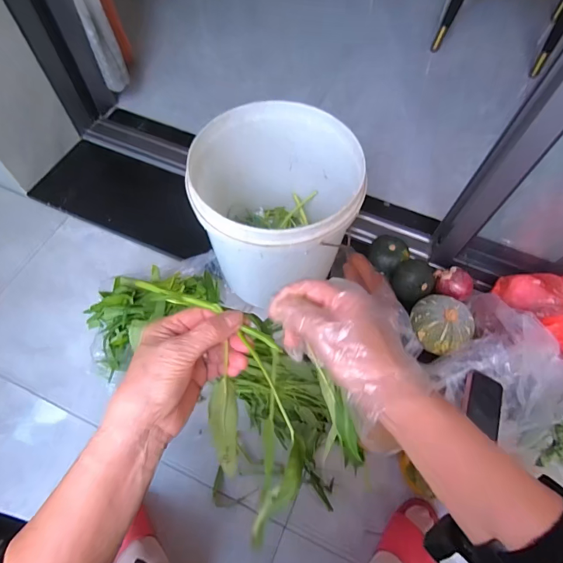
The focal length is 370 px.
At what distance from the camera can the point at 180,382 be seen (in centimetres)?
28.0

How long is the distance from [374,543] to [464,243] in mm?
616

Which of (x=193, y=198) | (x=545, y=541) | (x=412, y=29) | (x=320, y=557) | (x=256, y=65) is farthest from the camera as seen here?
(x=412, y=29)

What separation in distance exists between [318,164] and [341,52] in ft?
3.262

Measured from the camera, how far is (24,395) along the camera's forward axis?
2.524ft

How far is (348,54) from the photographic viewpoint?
1.461 metres

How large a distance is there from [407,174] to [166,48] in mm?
976

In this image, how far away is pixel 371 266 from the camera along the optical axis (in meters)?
0.842

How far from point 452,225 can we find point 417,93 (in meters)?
0.766

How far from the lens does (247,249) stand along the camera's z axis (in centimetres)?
60.1

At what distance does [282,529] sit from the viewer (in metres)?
0.673

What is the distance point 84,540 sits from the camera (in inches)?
9.68

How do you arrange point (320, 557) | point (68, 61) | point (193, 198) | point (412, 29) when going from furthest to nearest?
point (412, 29) > point (68, 61) > point (320, 557) > point (193, 198)

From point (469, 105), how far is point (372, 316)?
4.435ft

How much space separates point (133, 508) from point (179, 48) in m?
1.505

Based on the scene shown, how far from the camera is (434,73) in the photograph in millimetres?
1381

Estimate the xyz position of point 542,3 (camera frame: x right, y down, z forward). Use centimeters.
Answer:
(107.9, -114.7, 151.9)

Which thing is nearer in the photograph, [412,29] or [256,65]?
[256,65]

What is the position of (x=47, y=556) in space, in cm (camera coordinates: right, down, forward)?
(-15.1, 17.8, 23.7)

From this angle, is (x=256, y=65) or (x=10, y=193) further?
(x=256, y=65)

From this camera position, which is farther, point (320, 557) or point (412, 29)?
point (412, 29)

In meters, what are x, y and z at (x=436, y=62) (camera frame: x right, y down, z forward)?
(0.594, -0.837, 1.408)

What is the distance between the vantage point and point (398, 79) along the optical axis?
4.437 ft
